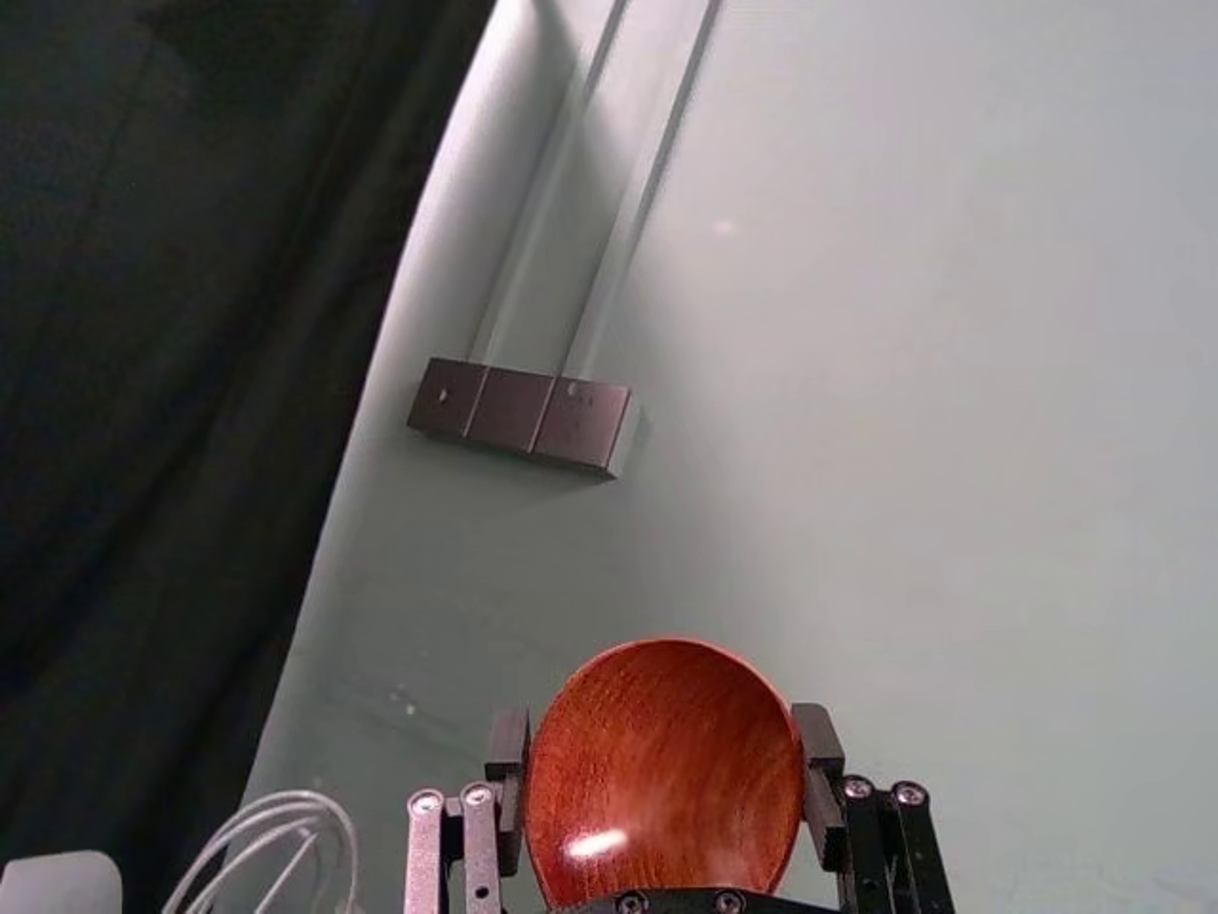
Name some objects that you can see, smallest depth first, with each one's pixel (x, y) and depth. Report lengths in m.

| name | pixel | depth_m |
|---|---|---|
| black curtain | [206, 206] | 0.751 |
| dark brown block | [585, 423] | 0.761 |
| dark brown block | [510, 406] | 0.803 |
| dark brown block | [450, 391] | 0.843 |

